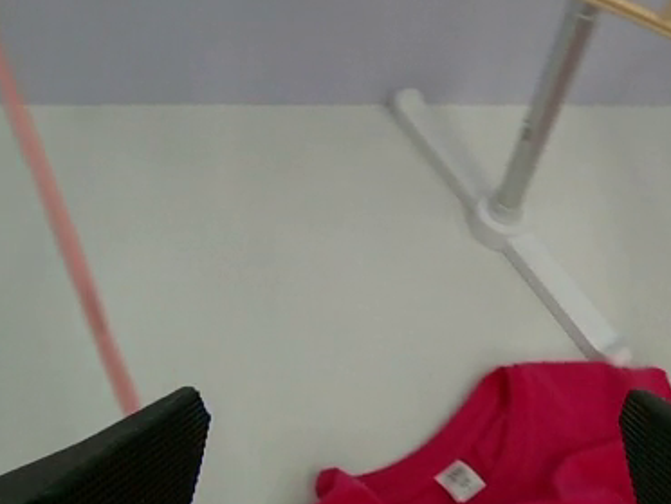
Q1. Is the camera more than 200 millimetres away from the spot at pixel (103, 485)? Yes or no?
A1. No.

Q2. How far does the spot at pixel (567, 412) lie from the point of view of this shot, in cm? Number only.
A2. 56.0

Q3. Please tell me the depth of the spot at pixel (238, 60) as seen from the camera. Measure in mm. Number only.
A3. 722

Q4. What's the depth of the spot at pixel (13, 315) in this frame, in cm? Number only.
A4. 60.6

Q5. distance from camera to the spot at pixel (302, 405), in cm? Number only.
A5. 57.4

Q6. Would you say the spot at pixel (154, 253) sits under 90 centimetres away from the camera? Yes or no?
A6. Yes.

